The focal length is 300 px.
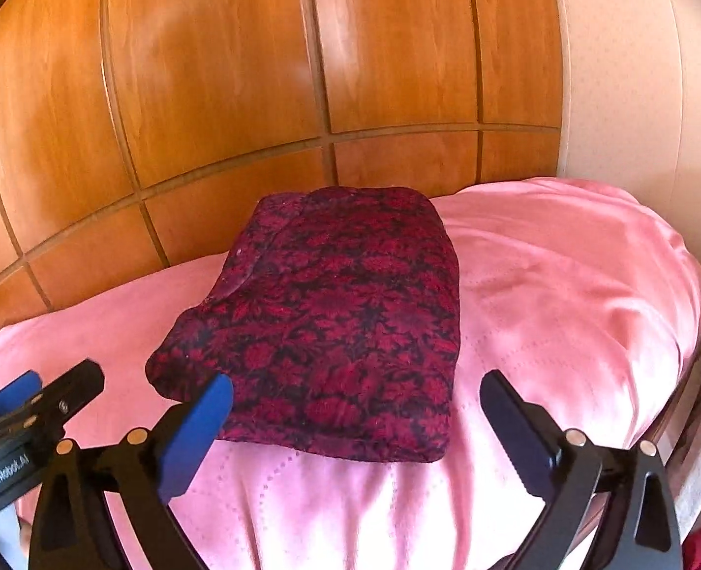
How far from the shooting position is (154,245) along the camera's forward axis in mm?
558

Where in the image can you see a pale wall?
[650,83]

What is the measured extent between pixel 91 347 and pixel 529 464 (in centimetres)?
57.5

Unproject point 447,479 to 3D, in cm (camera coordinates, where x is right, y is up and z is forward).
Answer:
(7.5, -14.8, 18.7)

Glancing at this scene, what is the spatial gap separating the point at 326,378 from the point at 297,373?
1.8 cm

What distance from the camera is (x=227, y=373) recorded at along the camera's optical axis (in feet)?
0.562

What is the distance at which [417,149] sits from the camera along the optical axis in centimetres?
64.0

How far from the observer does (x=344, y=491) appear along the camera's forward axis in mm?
195

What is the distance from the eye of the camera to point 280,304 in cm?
20.4

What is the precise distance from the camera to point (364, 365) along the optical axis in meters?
0.185

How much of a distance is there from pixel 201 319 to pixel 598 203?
0.810 metres

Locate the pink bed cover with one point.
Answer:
[576, 280]

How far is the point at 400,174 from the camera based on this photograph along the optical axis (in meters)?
0.663

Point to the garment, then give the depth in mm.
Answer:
(335, 324), 195 mm

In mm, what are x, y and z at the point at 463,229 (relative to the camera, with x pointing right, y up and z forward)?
(198, 99, 498)

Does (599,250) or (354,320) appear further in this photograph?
(599,250)

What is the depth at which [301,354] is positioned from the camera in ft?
0.596

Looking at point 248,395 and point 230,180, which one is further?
point 230,180

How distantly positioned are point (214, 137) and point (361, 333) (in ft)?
1.670

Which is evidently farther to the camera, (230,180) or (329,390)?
(230,180)
